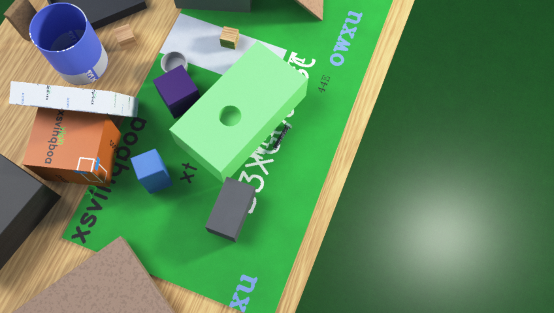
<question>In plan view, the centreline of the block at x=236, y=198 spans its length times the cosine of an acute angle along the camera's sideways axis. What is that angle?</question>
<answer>approx. 69 deg</answer>
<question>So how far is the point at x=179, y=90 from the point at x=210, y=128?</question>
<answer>approx. 6.8 centimetres</answer>
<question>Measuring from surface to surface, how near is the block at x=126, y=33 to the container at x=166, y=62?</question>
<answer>approx. 4.9 centimetres</answer>
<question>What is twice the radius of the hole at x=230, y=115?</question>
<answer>approx. 2.8 centimetres</answer>
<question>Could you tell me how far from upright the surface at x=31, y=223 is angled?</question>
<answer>approx. 0 deg</answer>
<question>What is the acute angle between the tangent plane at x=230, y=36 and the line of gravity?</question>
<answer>approx. 89 deg</answer>
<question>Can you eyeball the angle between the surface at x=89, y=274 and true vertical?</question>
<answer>approx. 90 deg</answer>
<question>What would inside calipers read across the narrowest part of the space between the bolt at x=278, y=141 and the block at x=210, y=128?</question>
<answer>approx. 0.5 centimetres</answer>
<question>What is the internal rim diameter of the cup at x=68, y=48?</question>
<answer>approx. 6.7 centimetres</answer>
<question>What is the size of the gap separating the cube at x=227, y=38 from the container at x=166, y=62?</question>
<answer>approx. 5.1 centimetres</answer>
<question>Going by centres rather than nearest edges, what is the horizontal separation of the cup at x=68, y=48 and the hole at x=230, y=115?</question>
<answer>approx. 23.1 centimetres</answer>
